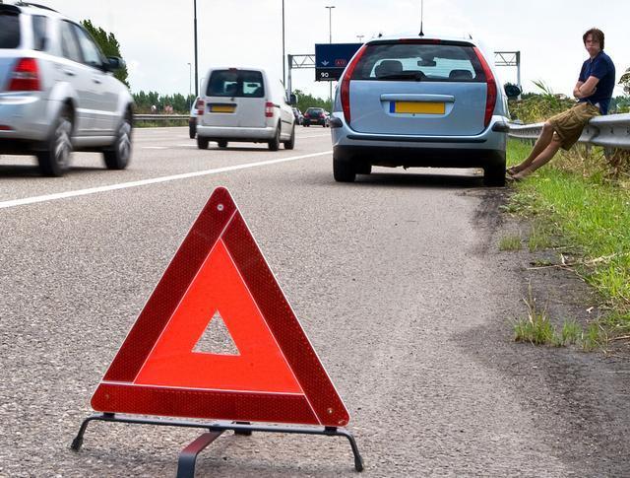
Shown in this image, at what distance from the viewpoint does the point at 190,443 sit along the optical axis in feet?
10.4

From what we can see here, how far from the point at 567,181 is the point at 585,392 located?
24.8 ft

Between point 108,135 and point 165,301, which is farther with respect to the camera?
point 108,135

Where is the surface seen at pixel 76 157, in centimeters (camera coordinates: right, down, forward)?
(-363, -124, 1759)

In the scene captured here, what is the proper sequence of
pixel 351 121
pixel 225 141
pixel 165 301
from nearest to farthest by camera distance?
pixel 165 301 → pixel 351 121 → pixel 225 141

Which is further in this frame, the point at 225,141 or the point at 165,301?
the point at 225,141

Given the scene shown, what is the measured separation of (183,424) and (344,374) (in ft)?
3.40

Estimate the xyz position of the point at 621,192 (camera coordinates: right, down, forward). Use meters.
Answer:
(2.54, -0.38, 9.57)

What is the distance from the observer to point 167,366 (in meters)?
3.17

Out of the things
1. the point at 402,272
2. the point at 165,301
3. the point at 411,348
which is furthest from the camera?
the point at 402,272

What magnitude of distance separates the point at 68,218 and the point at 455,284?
3517 mm

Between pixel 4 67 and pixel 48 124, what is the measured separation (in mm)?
722

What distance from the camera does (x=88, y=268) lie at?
6176mm

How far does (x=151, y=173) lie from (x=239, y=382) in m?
10.7

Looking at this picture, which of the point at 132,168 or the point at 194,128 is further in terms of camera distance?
the point at 194,128

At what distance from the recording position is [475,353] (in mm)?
4406

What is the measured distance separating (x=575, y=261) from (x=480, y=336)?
1942mm

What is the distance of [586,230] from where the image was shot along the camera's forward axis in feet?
23.9

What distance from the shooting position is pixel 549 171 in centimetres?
1317

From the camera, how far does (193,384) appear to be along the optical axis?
315cm

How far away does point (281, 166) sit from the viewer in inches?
655

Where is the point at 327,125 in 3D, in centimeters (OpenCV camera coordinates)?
(84, -770, 7875)

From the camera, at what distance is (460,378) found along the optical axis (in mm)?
4004
